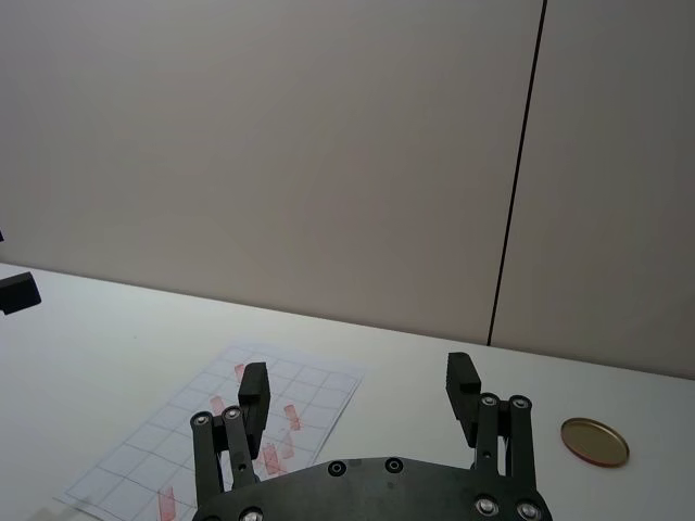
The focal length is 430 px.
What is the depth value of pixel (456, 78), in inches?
20.3 in.
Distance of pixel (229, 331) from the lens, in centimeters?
64.4 cm.
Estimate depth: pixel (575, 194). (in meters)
0.523 m.
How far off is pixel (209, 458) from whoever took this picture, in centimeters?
13.0 cm.
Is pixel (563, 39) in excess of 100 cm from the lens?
Nope.
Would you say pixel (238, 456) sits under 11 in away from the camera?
Yep.
